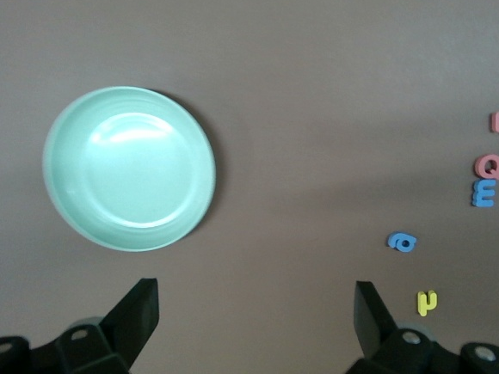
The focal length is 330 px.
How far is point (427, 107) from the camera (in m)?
0.42
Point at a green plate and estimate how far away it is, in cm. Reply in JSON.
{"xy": [129, 168], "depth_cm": 41.5}
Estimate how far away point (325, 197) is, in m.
0.43
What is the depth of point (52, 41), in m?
0.39
